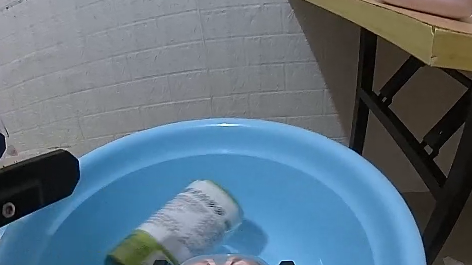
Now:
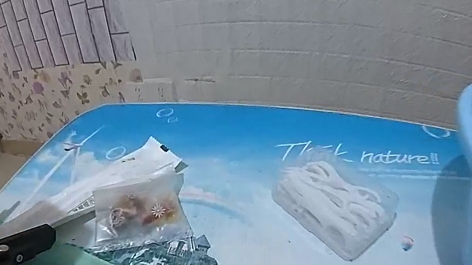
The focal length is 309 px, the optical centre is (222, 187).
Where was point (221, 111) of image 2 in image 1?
hidden
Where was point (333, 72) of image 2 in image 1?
[163, 120]
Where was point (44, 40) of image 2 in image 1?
out of view
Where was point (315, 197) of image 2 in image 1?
hidden
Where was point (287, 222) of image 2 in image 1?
out of view
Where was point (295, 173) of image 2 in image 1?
hidden
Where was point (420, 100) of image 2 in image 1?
hidden
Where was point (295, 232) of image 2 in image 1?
out of view
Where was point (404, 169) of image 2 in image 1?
hidden
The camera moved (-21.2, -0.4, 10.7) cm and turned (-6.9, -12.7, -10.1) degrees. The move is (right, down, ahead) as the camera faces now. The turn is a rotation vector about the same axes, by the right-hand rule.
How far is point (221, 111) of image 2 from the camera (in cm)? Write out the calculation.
Same point in image 1: hidden, so can't triangulate
Depth by eye: about 33.4 cm
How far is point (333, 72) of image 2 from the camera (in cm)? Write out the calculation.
Same point in image 1: (163, 120)
Lens distortion: too large to triangulate
Depth by eye: about 69.6 cm
